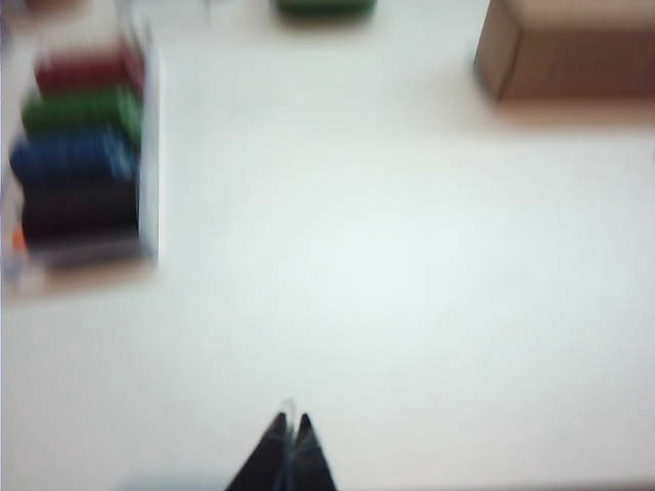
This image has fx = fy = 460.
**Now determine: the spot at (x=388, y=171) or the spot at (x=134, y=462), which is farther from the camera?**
the spot at (x=388, y=171)

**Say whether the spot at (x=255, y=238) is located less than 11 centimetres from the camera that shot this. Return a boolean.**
false

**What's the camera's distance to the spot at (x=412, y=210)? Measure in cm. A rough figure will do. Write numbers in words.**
twenty-eight centimetres

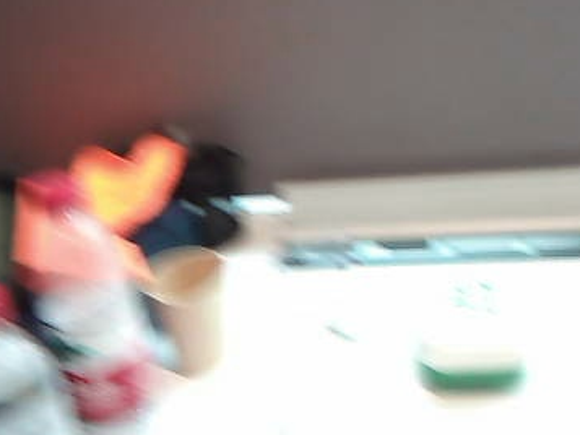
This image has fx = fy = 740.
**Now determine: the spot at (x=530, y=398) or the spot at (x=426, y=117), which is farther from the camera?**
the spot at (x=426, y=117)

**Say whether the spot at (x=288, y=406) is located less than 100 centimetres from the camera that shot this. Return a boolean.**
true

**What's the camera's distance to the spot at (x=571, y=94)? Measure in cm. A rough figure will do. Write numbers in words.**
seventy-seven centimetres

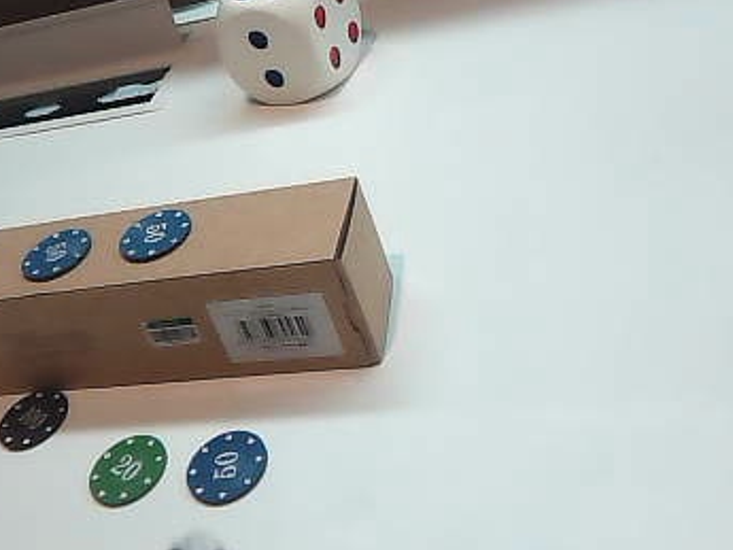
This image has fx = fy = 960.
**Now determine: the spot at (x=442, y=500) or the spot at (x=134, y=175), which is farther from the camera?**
the spot at (x=134, y=175)

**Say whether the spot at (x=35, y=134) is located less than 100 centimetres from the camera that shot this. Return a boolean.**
true

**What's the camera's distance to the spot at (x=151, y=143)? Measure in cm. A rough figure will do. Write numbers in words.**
seventy-one centimetres

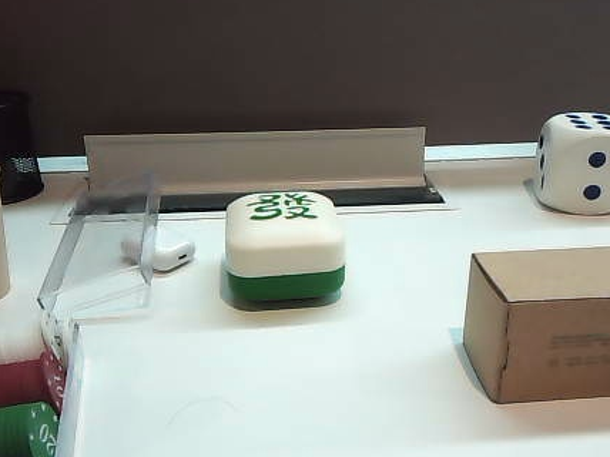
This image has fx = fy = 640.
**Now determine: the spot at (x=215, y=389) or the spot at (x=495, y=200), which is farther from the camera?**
the spot at (x=495, y=200)

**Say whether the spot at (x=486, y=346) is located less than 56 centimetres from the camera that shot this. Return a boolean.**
true

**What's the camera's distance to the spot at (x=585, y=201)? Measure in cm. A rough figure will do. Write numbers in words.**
sixty-two centimetres

